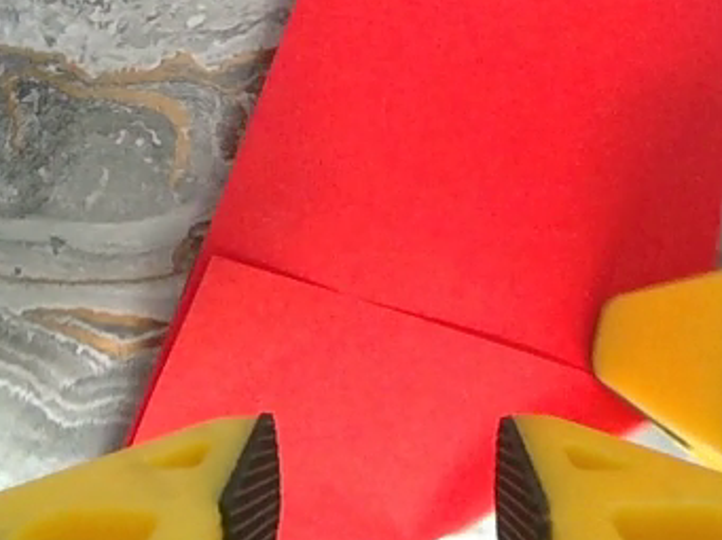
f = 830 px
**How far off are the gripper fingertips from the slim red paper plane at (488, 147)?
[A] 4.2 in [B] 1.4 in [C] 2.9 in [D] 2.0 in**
C

